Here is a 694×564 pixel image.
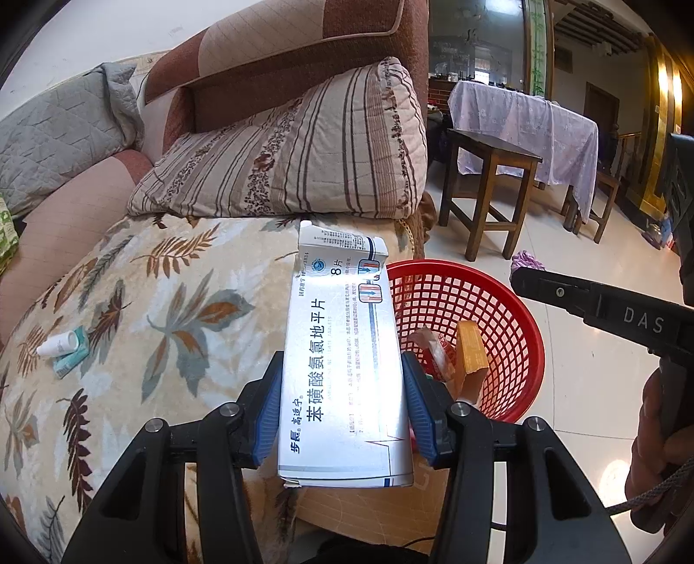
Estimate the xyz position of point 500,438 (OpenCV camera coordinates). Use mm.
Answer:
(48, 47, 64)

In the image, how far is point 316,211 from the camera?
40.8cm

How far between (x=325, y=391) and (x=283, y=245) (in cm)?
28.4

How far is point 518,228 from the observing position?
93.7 centimetres

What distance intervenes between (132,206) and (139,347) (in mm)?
526

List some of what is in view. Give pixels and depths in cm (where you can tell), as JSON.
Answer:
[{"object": "white medicine box", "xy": [343, 369], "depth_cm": 10.7}, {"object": "wooden stool", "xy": [490, 191], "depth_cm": 82.6}, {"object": "striped cushion", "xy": [304, 152], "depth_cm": 40.2}, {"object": "leaf-patterned blanket", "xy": [174, 313], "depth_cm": 27.6}, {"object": "teal box", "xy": [71, 361]}, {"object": "orange box", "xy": [471, 347], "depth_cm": 25.6}]

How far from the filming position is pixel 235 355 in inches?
9.15

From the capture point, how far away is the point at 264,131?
0.507 metres

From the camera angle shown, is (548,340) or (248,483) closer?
(248,483)

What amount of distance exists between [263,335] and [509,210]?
169.9 centimetres

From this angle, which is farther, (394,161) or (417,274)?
(394,161)

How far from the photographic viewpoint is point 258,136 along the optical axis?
0.503 m

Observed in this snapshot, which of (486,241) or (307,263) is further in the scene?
(486,241)

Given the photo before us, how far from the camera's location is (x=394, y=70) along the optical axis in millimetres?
341

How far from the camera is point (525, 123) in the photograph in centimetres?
104.6

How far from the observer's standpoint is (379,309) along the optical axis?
0.128 meters

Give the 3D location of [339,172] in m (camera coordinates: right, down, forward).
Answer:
(-0.009, -0.172, 0.369)

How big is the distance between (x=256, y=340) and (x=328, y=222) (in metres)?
0.225
